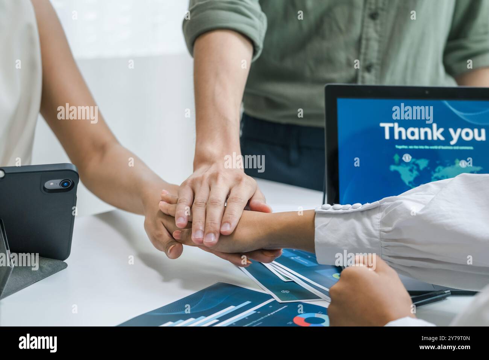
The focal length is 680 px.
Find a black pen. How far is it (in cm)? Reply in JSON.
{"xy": [430, 297], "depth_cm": 89.4}
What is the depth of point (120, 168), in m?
1.23
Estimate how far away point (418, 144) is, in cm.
101.9
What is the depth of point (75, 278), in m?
0.93
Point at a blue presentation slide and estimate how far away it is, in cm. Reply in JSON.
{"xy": [231, 310], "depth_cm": 85.6}
